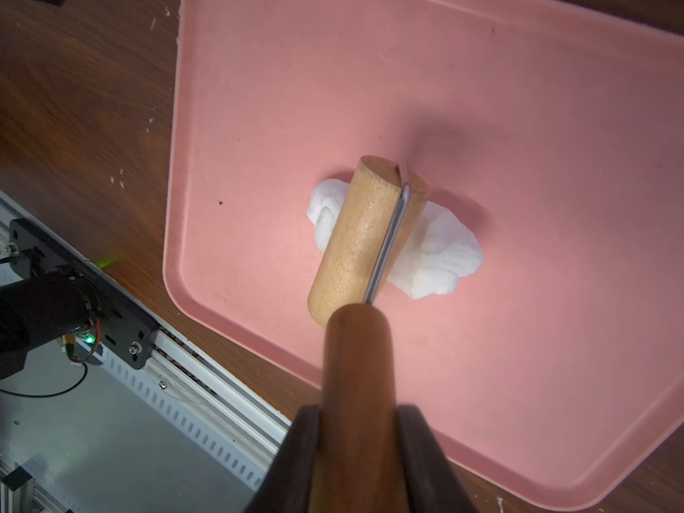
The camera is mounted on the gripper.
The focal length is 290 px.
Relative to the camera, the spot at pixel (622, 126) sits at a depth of 156 millimetres.
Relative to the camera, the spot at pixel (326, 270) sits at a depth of 142 millimetres.
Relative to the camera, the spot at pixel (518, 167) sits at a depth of 173 millimetres.
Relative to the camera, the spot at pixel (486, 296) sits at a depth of 197 millimetres.
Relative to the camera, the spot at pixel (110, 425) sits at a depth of 389 millimetres.
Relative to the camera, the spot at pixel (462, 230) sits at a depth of 171 millimetres.
